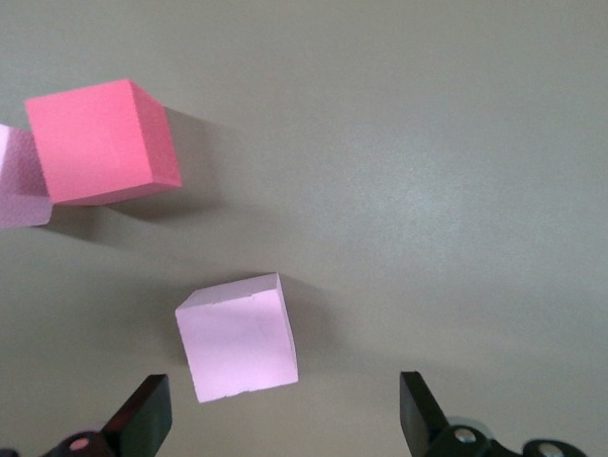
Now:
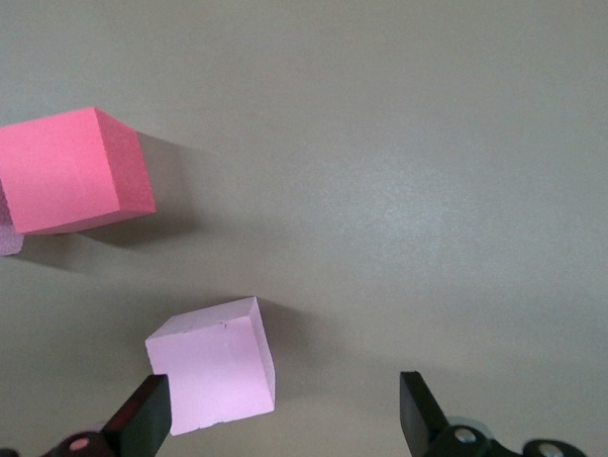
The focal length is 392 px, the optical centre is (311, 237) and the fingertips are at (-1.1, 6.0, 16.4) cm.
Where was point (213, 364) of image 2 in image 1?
[241, 335]
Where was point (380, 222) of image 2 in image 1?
[401, 203]
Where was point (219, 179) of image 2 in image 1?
[244, 156]
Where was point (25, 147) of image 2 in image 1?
[62, 117]
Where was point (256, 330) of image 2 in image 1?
[281, 303]
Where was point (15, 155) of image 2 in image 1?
[52, 125]
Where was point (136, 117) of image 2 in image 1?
[164, 92]
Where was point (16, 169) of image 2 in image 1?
[52, 139]
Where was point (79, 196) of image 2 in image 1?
[113, 168]
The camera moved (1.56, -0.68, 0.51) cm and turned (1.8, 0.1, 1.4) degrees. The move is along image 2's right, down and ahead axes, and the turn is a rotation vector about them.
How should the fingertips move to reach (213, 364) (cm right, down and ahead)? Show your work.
Match in image 1: (241, 335)
Lens distortion: small
With the camera's turn undone = (241, 335) rotated by (-1.8, -0.1, -1.4) degrees = (242, 350)
Disparity in x = 242 - 213 = 29 px
Pixels from centre = 242 - 311 = -69 px
Depth = (focal length · move right - pixels from centre · move ahead) / disparity = (392 · 1.56 - (-69) · 0.51) / 29 = (611.52 - (-35.19)) / 29 = 646.71 / 29 = 22.3 cm
Right of the camera = (x - centre x) · depth / focal length = (213 - 311) · 22.3 / 392 = -5.6 cm
Down from the camera = (y - centre y) · depth / focal length = (364 - 237) · 22.3 / 392 = 7.2 cm
Offset = (right, down, depth) - fingertips = (-5.6, 7.2, 22.3) - (-1.1, 6.0, 16.4) = (-4.5, 1.2, 5.9) cm
Between the fingers? no
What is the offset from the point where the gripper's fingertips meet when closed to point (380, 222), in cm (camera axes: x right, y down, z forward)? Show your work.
Match in image 1: (401, 203)
Lens distortion: small
With the camera's turn undone = (401, 203) rotated by (-1.8, -0.1, -1.4) degrees = (399, 213)
Disparity in x = 399 - 380 = 19 px
Pixels from centre = 399 - 311 = 88 px
Depth = (focal length · move right - pixels from centre · move ahead) / disparity = (392 · 1.56 - 88 · 0.51) / 19 = (611.52 - 44.88) / 19 = 566.64 / 19 = 29.8 cm
Right of the camera = (x - centre x) · depth / focal length = (380 - 311) · 29.8 / 392 = 5.2 cm
Down from the camera = (y - centre y) · depth / focal length = (222 - 237) · 29.8 / 392 = -1.1 cm
Offset = (right, down, depth) - fingertips = (5.2, -1.1, 29.8) - (-1.1, 6.0, 16.4) = (6.3, -7.1, 13.4) cm
Between the fingers? no
